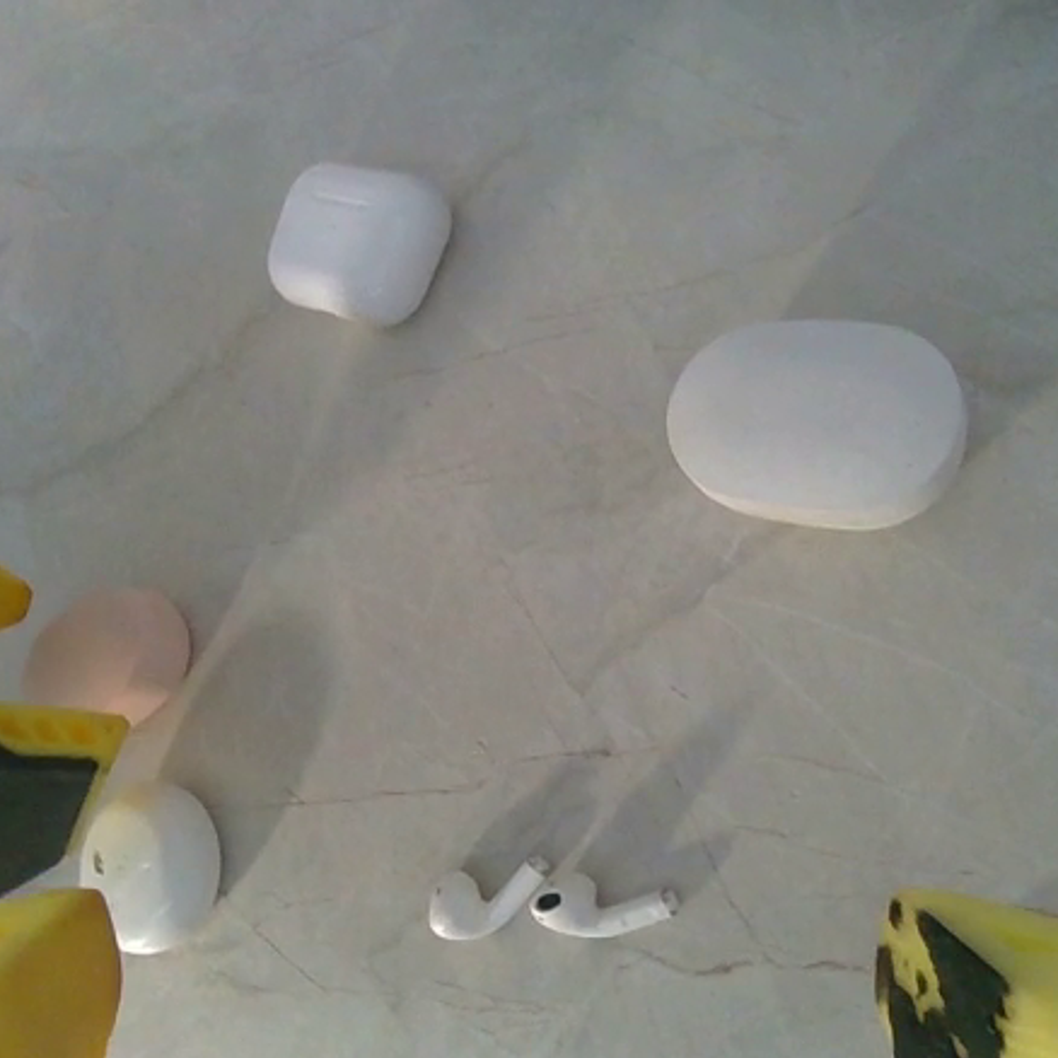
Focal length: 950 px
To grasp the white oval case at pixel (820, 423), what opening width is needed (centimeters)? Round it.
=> About 6 cm.
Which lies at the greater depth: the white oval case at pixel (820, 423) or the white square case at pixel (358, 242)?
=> That would be the white square case.
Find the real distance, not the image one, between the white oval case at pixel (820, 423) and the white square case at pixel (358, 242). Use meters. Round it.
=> Just about 0.15 m.
